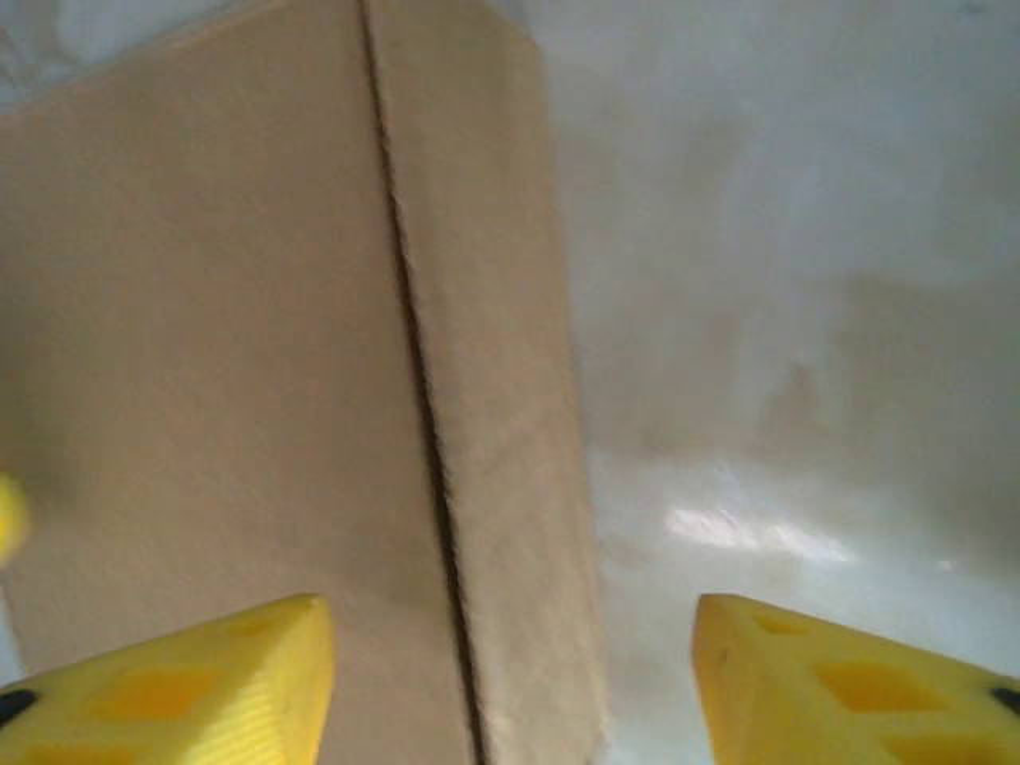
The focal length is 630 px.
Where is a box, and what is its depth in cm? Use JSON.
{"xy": [284, 349], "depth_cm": 9.8}
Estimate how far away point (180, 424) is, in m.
0.115
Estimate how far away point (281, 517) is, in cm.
10.6
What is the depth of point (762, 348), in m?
0.115
